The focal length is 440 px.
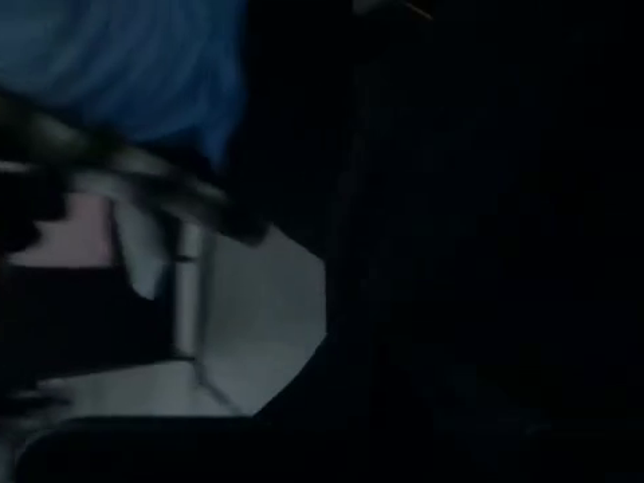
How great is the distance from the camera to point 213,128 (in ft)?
2.24

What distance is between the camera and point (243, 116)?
687mm

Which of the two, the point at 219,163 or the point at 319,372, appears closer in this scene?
the point at 319,372

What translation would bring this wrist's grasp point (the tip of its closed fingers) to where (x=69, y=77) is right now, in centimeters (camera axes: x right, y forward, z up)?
(-34.7, 46.9, 23.7)

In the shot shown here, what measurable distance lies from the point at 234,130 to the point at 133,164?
0.525ft

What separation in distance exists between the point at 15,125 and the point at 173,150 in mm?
205

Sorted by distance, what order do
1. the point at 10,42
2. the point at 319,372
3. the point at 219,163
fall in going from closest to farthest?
the point at 319,372 < the point at 10,42 < the point at 219,163

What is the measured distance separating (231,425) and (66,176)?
71.7cm

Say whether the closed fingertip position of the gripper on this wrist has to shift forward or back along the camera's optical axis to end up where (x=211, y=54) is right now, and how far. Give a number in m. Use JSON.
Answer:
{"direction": "forward", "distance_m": 0.524}

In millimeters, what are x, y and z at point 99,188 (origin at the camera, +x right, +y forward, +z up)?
(-339, 668, 81)

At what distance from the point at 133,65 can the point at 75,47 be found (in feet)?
0.23

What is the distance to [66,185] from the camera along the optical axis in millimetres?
648

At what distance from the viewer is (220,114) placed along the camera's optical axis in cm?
67.5

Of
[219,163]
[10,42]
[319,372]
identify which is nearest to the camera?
[319,372]

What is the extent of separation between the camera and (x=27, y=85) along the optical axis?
565mm

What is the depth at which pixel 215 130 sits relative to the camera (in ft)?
2.25

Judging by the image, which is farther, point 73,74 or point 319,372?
point 73,74

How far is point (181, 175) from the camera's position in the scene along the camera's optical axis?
68.7 cm

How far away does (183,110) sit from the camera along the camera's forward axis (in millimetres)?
655

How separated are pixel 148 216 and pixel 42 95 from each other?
0.695 ft

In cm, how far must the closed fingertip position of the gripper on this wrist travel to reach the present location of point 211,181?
65.8

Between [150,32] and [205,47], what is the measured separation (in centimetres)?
7.4

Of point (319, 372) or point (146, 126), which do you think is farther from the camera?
point (146, 126)

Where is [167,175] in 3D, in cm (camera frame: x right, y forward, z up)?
(-24.0, 67.7, 10.3)

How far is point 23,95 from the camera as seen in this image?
572 millimetres

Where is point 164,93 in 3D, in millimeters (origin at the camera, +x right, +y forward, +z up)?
(-228, 632, 214)
